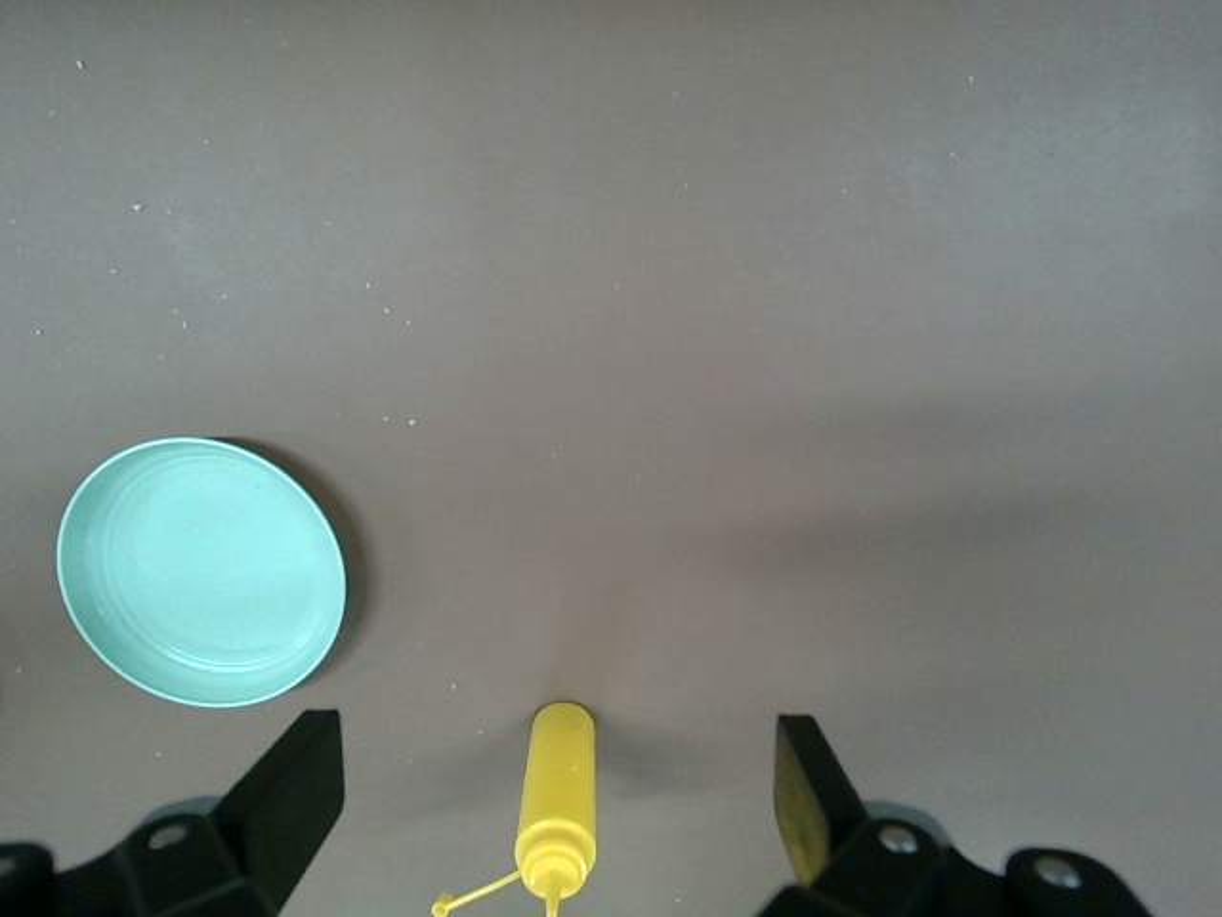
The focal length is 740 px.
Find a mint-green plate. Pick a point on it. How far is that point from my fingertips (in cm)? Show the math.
Where the fingertips would meet: at (567, 730), depth ≈ 16.4 cm
Mint-green plate: at (201, 564), depth ≈ 53.1 cm
Ahead = object depth − fingertip depth = 53.1 − 16.4 = 36.7 cm
Right of the fingertips ≈ -28.9 cm
Down from the fingertips ≈ 1.5 cm
Total distance = √(ahead² + right² + down²) = √(36.7² + (-28.9)² + 1.5²) = 46.7 cm
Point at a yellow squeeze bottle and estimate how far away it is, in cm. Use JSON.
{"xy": [554, 851], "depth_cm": 40.7}
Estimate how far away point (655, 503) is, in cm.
52.5
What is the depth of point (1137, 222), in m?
0.487
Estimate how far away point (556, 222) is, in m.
0.484
